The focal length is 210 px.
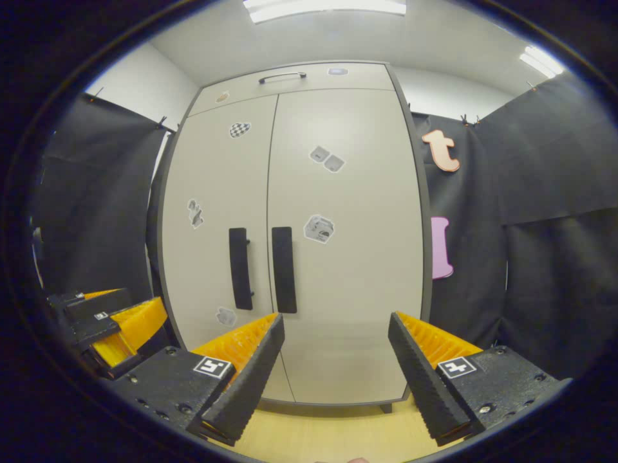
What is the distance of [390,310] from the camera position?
0.298m

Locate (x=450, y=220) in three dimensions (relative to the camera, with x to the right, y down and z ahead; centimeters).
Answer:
(64.3, -6.4, 78.4)

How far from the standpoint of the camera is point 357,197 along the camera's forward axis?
0.315m

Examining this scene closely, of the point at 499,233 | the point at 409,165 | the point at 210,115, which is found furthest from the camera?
the point at 499,233

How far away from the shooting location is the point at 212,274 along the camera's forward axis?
0.342m

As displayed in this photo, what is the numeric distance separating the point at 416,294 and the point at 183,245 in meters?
0.436

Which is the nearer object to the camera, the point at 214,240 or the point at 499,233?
the point at 214,240

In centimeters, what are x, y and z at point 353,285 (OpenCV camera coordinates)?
(6.9, 9.8, 31.0)

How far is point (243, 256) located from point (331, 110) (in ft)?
1.115

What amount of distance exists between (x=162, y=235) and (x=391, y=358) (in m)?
0.531

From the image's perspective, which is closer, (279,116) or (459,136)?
(279,116)

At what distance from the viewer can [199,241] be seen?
34.6 cm

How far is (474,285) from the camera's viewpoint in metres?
0.732

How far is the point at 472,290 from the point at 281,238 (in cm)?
98.8

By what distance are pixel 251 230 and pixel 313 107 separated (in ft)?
0.959

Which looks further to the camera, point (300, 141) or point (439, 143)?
point (439, 143)

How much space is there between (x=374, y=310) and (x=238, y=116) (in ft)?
1.663

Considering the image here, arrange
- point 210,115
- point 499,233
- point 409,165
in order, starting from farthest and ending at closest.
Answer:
point 499,233 → point 210,115 → point 409,165

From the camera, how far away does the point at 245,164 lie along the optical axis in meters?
0.347

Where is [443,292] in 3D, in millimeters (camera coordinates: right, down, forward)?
(613, 325, 768)

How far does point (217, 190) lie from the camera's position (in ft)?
1.143

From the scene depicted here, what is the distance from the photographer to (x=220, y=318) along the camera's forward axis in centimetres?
34.2

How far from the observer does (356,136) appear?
32.2 cm
